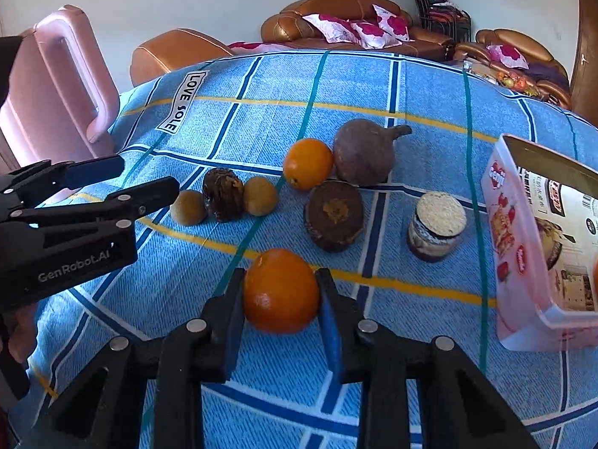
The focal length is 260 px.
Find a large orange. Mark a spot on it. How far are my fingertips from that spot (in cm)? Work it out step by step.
Where the fingertips would meet: at (280, 280), depth ≈ 12.9 cm
Large orange: at (279, 288), depth ≈ 9.6 cm
Ahead = object depth - fingertip depth = 9.6 - 12.9 = -3.3 cm
Right of the fingertips ≈ -0.1 cm
Down from the fingertips ≈ -0.6 cm
Straight-line distance = √(ahead² + right² + down²) = √((-3.3)² + (-0.1)² + (-0.6)²) = 3.4 cm
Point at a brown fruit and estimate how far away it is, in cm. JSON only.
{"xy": [364, 146], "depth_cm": 16.0}
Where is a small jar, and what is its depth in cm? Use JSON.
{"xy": [437, 224], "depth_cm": 12.2}
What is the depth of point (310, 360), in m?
0.108
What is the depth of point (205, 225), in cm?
18.1
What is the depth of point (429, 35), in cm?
218.1
